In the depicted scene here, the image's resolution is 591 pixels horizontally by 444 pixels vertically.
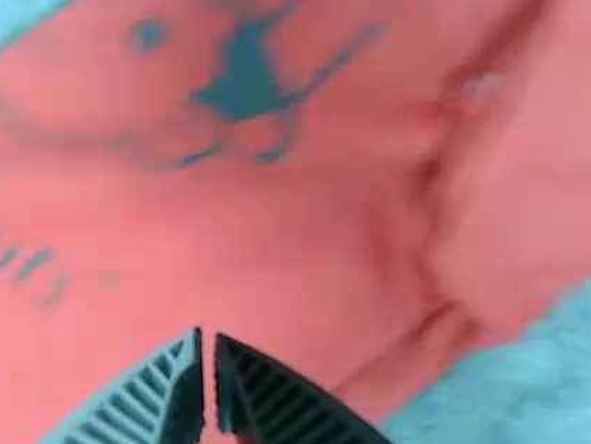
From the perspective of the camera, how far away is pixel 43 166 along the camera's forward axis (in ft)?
0.60

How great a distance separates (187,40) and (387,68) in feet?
0.18

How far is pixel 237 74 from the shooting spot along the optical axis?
0.18 m

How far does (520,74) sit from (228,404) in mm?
119

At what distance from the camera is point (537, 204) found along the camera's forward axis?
181mm

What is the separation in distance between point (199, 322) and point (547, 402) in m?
0.11

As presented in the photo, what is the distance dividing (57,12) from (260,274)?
0.10 metres

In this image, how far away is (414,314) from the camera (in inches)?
7.35

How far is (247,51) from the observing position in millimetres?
179

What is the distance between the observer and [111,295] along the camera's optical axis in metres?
0.19

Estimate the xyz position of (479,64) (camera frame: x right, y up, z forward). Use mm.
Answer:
(50, 42, 179)

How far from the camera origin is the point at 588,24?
0.18m

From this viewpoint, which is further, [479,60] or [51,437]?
[479,60]

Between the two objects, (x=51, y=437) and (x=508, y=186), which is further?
(x=508, y=186)

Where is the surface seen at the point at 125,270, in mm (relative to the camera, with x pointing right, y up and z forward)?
(-51, -14, 188)

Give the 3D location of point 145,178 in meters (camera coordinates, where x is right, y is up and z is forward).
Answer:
(-0.043, 0.013, 0.183)

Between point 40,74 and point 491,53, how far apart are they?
125mm

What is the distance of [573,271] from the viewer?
18.6 cm

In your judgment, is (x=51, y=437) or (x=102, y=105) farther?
(x=102, y=105)

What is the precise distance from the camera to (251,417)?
103 mm

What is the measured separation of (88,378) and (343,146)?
10.4cm
